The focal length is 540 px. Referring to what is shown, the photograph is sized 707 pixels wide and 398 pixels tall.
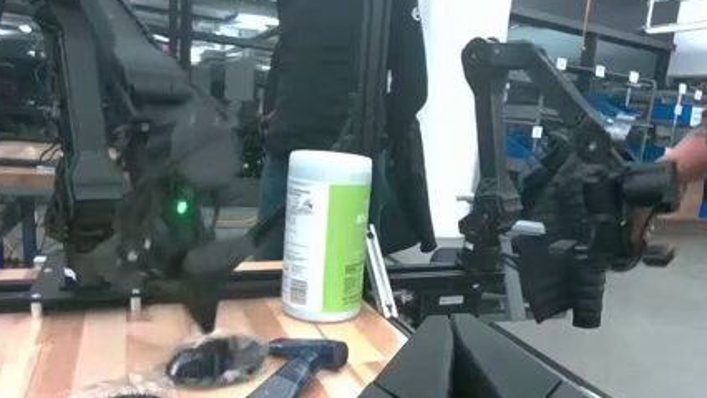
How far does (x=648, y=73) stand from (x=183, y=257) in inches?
206.42

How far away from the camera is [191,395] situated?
508mm

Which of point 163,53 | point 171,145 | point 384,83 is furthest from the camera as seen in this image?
point 384,83

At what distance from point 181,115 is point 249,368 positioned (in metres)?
0.262

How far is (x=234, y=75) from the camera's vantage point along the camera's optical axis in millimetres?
3809

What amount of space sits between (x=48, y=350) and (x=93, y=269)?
139 millimetres

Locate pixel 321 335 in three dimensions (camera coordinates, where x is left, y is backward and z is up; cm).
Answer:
(3.9, -65.5, -16.8)

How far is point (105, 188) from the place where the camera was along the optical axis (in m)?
0.655

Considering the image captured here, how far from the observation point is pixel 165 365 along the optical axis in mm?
562

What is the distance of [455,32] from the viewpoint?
3.848 metres

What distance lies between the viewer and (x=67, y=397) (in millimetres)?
497

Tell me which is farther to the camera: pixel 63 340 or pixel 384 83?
pixel 384 83

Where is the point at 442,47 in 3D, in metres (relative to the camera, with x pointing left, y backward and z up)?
(-0.638, -3.855, 1.071)

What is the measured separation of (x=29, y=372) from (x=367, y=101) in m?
0.512

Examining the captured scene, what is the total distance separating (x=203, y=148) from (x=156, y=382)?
0.761 feet

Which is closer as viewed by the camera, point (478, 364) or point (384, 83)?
point (478, 364)

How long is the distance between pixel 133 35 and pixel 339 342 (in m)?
0.387

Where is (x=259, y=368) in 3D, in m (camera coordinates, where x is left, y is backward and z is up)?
(0.098, -0.566, -0.180)

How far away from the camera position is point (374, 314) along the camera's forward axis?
737mm

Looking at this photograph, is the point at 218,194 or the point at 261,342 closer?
the point at 218,194

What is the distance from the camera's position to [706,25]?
4509 mm

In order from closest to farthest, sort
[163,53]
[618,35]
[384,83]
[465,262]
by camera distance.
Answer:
[163,53] < [384,83] < [465,262] < [618,35]

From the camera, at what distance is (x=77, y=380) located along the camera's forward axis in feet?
1.722
